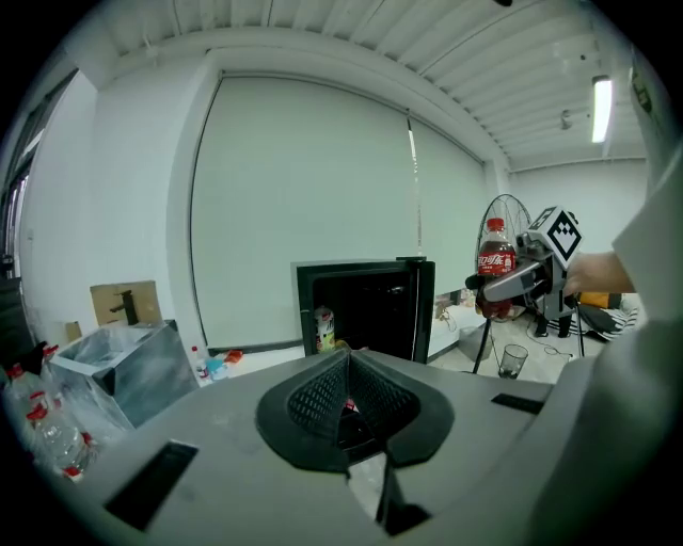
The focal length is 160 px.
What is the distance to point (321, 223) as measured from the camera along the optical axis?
1.021m

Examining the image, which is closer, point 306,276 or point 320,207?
point 306,276

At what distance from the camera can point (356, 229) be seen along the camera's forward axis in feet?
3.688

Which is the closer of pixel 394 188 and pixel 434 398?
pixel 434 398

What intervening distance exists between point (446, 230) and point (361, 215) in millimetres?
1079

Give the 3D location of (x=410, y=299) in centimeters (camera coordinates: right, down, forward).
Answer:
(22.1, 8.9, 51.2)

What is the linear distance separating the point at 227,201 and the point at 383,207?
3.548 ft

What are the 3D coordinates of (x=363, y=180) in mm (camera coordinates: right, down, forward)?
(144, -686, 1101)

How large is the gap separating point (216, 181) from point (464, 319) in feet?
8.310

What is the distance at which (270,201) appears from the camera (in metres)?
0.884

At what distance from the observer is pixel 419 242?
54.95 inches

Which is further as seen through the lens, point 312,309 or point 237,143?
point 237,143

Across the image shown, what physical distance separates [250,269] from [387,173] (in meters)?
1.255

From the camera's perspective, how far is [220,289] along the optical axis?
832 millimetres

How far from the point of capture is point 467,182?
1699 millimetres

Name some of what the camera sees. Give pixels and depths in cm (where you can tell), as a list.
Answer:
- cola bottle (495, 265)
- fridge (362, 309): 75.1 cm

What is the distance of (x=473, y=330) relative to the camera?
150.5 centimetres

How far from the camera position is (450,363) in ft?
4.379
